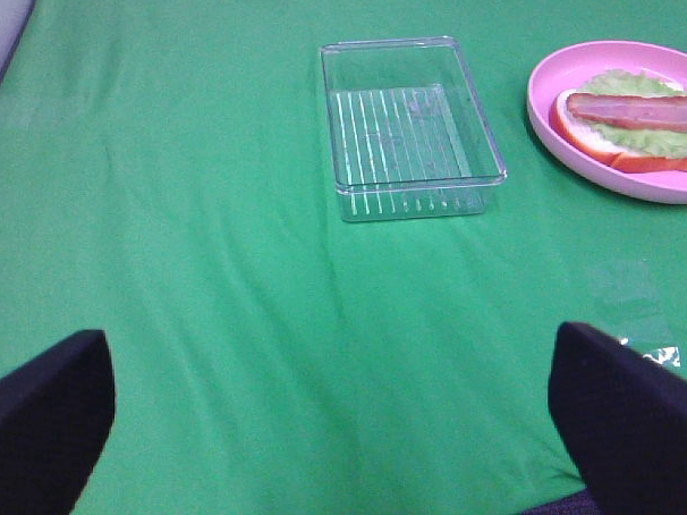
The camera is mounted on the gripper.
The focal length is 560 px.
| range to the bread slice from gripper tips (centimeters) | 44.6 |
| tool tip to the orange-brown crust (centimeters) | 44.5 |
